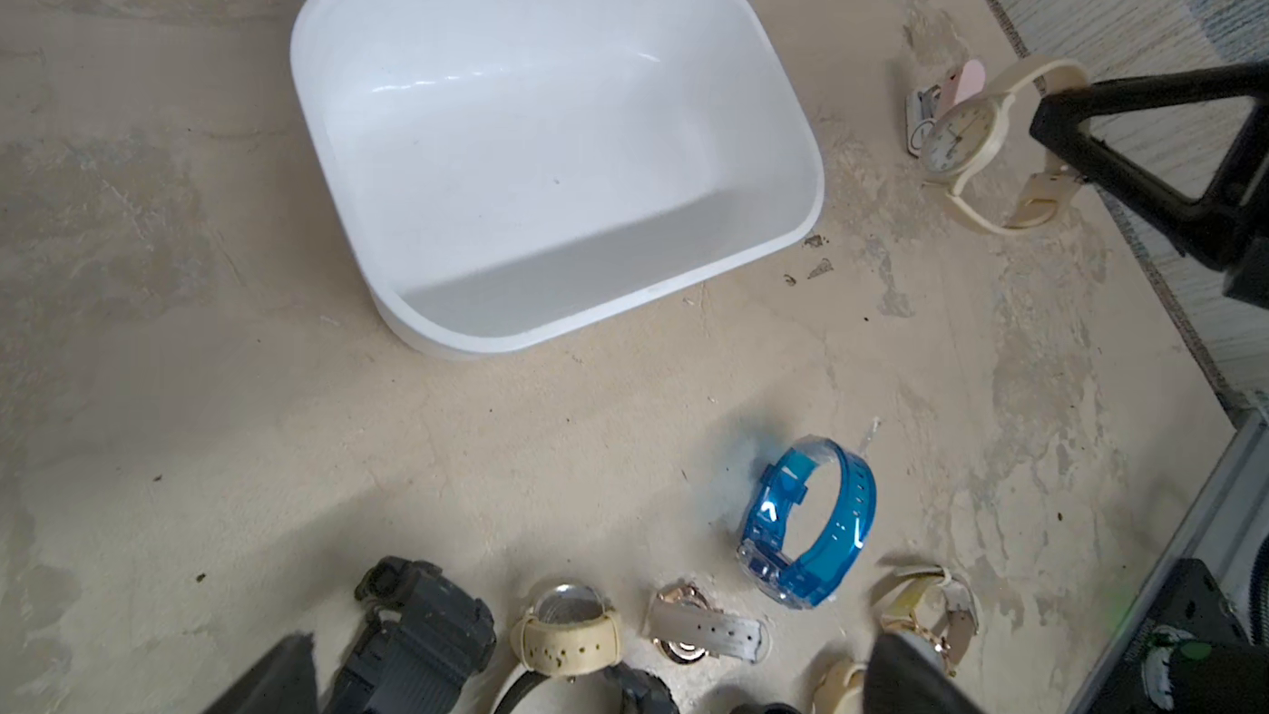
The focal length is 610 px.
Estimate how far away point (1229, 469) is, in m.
0.50
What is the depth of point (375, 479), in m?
0.26
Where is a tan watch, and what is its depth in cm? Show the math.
Pixel: (566, 641)
Edge pixels: (513, 649), (617, 614)
Size in the image = sqrt((617 - 513)^2 + (649 - 614)^2) = 110 px
Physical size ≈ 4.3 cm
Distance from the camera = focal length * physical size / size in the image = 610 * 4.3 / 110 = 23.8 cm
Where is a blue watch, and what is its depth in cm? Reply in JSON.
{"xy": [796, 581], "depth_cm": 27.0}
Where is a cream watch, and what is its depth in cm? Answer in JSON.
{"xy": [1044, 196], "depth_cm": 25.7}
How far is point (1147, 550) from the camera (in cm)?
43.3
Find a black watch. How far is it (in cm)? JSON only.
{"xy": [421, 650], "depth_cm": 18.8}
